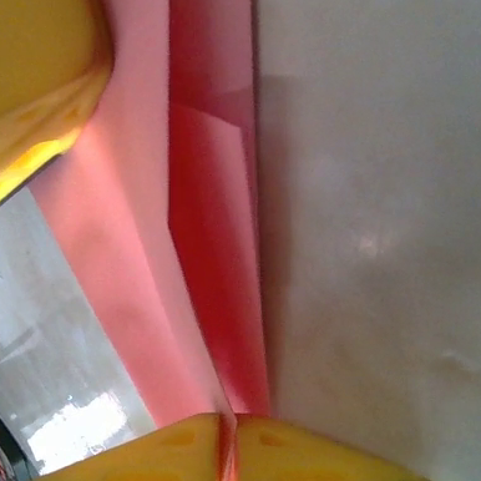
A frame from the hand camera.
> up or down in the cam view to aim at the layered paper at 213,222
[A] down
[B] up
[B] up
